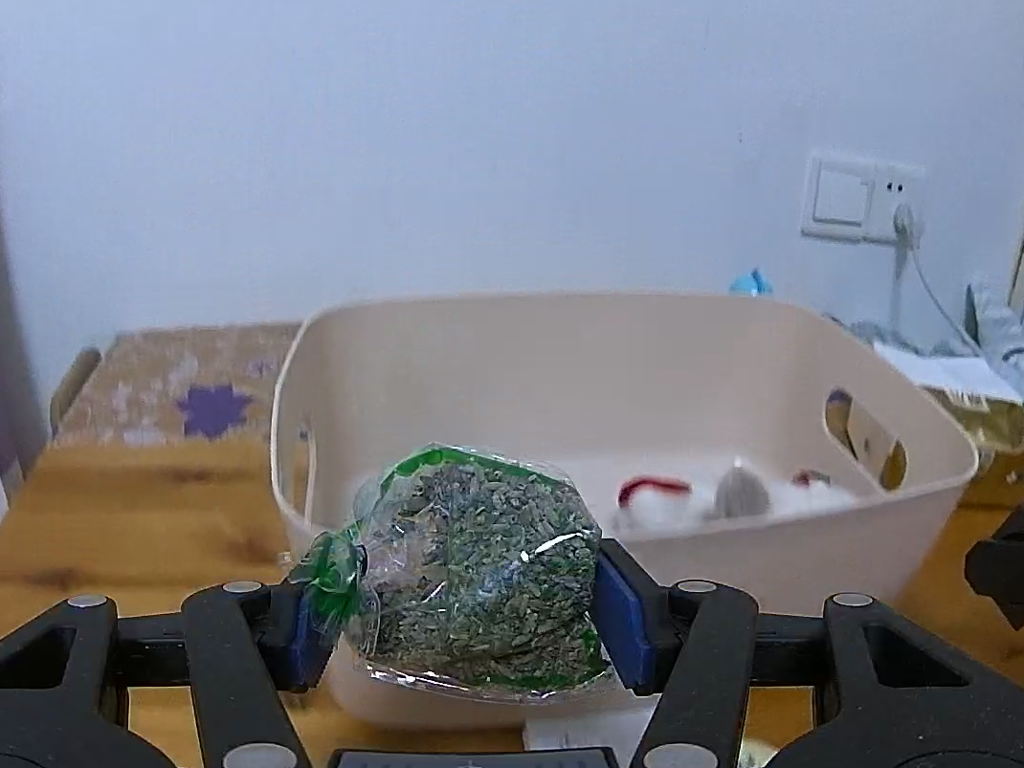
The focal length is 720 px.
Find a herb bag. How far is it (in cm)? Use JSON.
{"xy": [460, 579], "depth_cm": 12.9}
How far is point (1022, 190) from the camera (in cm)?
69.9
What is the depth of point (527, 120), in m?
0.593
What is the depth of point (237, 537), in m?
0.383
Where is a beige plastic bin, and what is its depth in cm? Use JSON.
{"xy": [609, 389], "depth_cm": 42.3}
